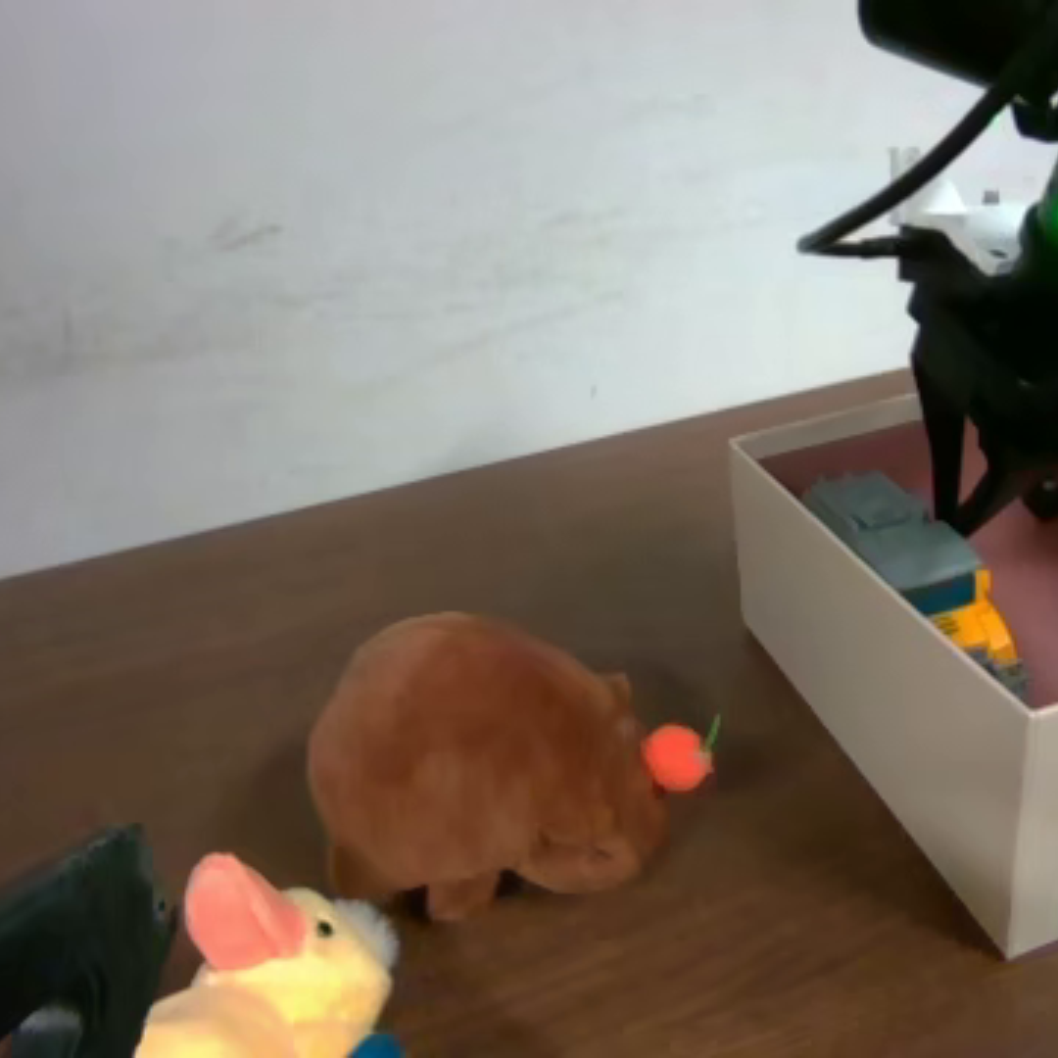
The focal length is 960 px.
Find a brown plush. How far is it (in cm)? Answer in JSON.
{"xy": [477, 739], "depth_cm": 28.3}
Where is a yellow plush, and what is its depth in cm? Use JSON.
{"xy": [286, 994], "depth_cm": 24.1}
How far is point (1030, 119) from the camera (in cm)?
28.7
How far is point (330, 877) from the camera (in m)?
0.315
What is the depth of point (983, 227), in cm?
34.4
